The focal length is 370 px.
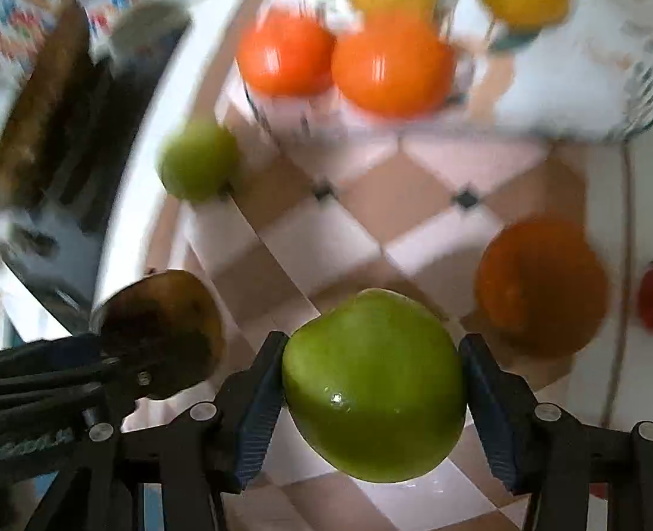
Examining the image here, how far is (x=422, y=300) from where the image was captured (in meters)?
0.17

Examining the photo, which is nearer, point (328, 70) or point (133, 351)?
point (133, 351)

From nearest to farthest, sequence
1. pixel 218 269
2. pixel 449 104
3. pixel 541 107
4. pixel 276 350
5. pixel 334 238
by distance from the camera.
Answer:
pixel 276 350, pixel 541 107, pixel 449 104, pixel 334 238, pixel 218 269

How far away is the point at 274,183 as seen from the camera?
229mm

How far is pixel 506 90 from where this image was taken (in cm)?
15.7

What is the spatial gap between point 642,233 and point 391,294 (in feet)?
0.41

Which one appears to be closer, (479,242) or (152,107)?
(479,242)

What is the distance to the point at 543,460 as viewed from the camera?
5.9 cm

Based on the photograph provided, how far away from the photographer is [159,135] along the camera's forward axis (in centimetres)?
31.8

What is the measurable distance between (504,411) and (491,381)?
0.01 meters

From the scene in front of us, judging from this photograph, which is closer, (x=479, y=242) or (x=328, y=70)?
(x=479, y=242)

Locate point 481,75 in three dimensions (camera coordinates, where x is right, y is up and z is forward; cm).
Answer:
(8.1, 10.2, 16.5)

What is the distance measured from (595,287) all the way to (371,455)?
0.297 ft

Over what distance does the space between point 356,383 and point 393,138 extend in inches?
5.69

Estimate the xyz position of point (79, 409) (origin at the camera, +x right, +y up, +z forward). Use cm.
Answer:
(-6.8, -3.9, 7.7)

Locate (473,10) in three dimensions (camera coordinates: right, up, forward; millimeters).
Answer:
(86, 158, 174)

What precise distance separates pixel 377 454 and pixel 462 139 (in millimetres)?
154

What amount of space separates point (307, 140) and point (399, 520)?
226mm

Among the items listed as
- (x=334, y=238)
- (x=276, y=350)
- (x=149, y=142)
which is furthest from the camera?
(x=149, y=142)

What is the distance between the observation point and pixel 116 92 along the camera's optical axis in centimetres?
40.5

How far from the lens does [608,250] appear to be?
130 mm

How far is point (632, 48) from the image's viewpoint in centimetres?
11.9

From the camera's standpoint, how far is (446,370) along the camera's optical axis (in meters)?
0.10
